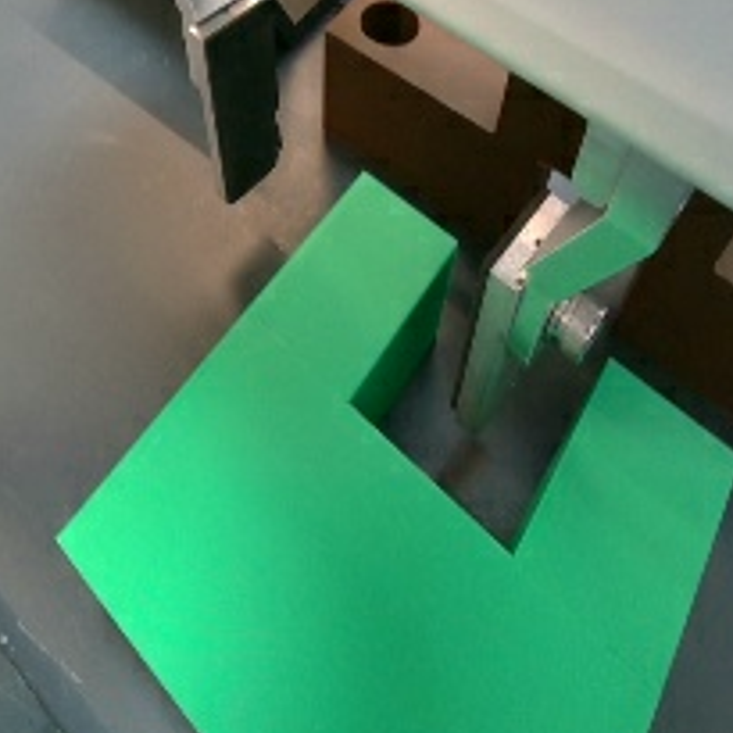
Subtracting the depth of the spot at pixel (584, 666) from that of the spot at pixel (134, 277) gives 7 centimetres.
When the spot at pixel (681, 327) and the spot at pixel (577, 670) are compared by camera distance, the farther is the spot at pixel (681, 327).
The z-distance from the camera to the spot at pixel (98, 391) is 15 centimetres.
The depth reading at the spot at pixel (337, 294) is 13 centimetres.
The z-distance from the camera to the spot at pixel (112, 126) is 20 centimetres.
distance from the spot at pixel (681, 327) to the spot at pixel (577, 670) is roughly 9 centimetres
